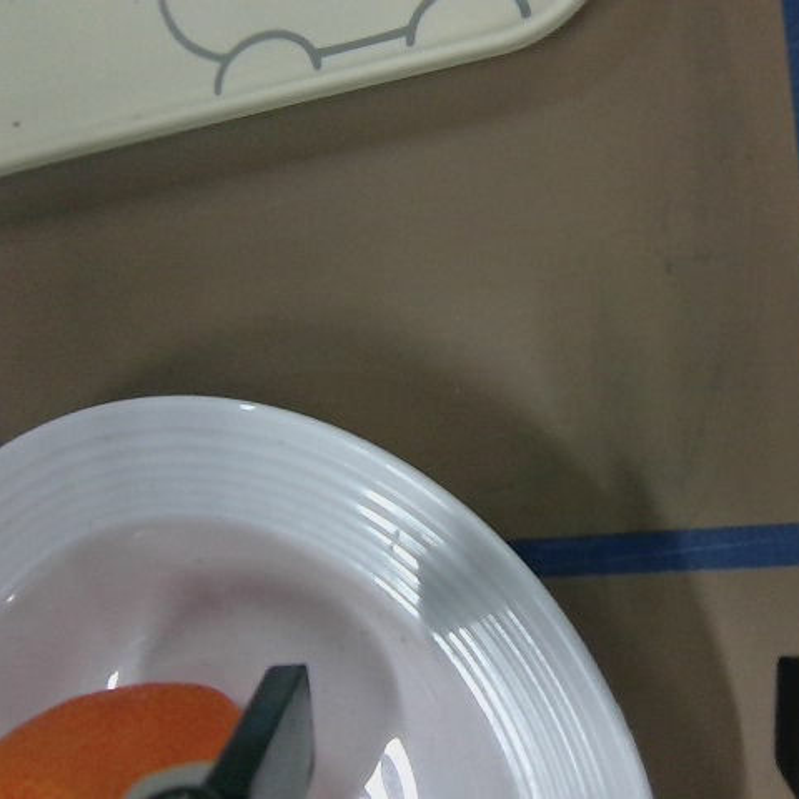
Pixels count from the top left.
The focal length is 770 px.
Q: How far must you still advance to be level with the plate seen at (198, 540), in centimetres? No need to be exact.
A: The plate seen at (198, 540): 4cm.
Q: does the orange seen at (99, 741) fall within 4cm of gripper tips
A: No
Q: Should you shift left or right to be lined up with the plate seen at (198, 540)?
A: Left, that's it.
